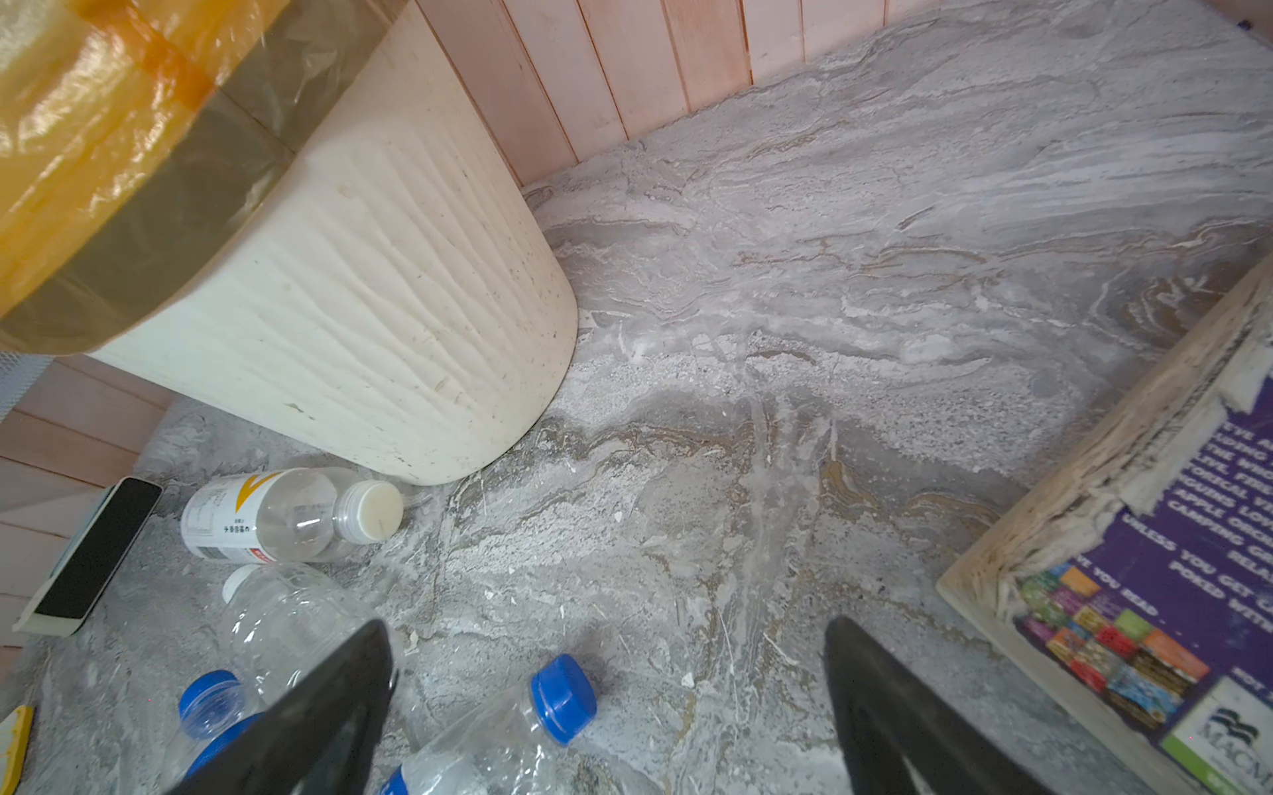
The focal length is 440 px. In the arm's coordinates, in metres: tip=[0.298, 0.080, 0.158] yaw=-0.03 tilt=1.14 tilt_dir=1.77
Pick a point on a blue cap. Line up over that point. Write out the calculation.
Blue cap: pixel (563, 697)
Going straight down, the gripper lands at: (738, 685)
Offset right in the picture ≈ -0.072 m
Offset up in the picture ≈ -0.003 m
Picture right, in the arm's axes = (cos(yaw), sin(yaw)) = (cos(-0.03), sin(-0.03)) = (1.000, -0.030)
Picture up, in the arm's axes = (-sin(yaw), cos(yaw)) = (0.030, 1.000)
Move = offset right × picture right + offset up × picture up = -0.072 × (1.000, -0.030) + (-0.003) × (0.030, 1.000) = (-0.072, -0.001) m
Goal = tip + move = (0.298, 0.080) + (-0.072, -0.001) = (0.226, 0.079) m
Length of the move = √((-0.072)² + (-0.001)²) = 0.072 m
Lined up to begin with (within 0.02 m)? 0.072 ≥ 0.02, so no
